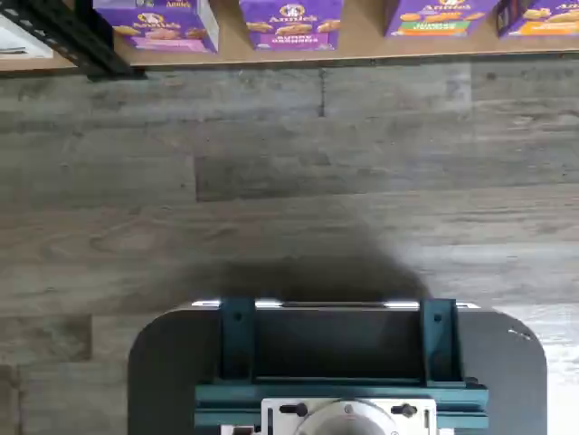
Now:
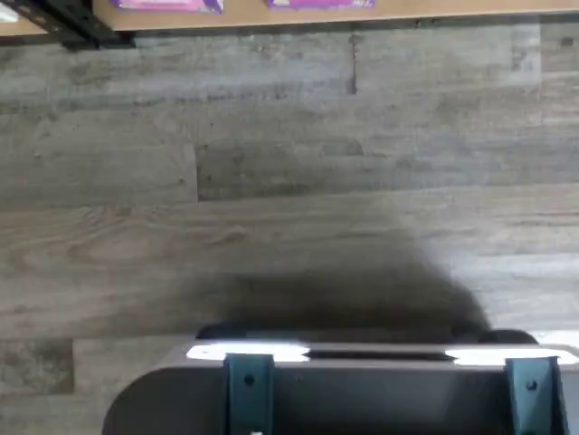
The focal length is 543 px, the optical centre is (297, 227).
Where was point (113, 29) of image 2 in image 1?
[130, 64]
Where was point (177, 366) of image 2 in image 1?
[186, 309]
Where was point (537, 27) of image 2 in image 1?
[468, 65]
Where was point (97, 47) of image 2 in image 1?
[114, 78]
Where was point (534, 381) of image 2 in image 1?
[439, 315]
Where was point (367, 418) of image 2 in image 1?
[323, 346]
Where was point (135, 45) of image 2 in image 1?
[146, 77]
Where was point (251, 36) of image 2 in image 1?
[240, 71]
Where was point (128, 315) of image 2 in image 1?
[137, 296]
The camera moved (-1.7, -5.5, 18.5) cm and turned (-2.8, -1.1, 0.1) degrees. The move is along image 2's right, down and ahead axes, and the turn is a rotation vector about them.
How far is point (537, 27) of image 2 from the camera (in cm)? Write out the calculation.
Same point in image 1: (468, 65)
Lens distortion: small
Corrected for the turn = (468, 65) rotated by (2.8, 1.1, -0.1) degrees = (482, 34)
Shift in x = 482 − 537 = -55 px
Pixels from centre = 482 − 297 = 185 px
Depth = (focal length × move right − pixels from centre × move ahead) / shift = (543 × (-1.7) − 185 × 18.5) / (-55) = (-923.1 − 3422.5) / (-55) = -4345.6 / (-55) = 79.0 cm
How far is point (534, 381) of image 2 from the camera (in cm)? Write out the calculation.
Same point in image 1: (439, 315)
Lens distortion: small
Corrected for the turn = (439, 315) rotated by (2.8, 1.1, -0.1) degrees = (449, 288)
Shift in y = 288 − 381 = -93 px
Pixels from centre = 288 − 227 = 61 px
Depth = (focal length × move down − pixels from centre × move ahead) / shift = (543 × (-5.5) − 61 × 18.5) / (-93) = (-2986.5 − 1128.5) / (-93) = -4115 / (-93) = 44.2 cm
